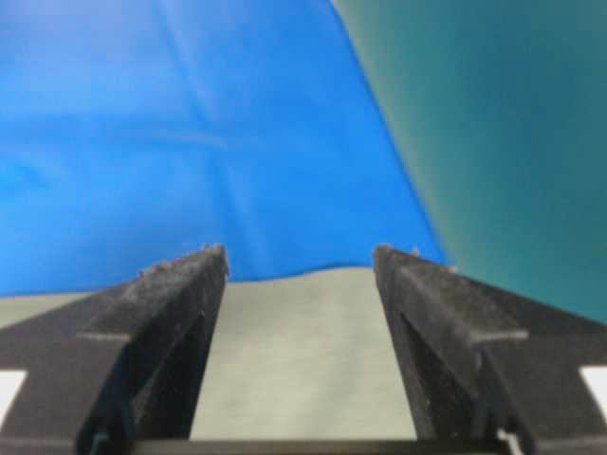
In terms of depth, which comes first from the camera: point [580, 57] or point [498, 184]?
point [580, 57]
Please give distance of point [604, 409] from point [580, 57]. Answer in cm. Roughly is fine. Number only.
34
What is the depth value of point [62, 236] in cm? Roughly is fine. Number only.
42
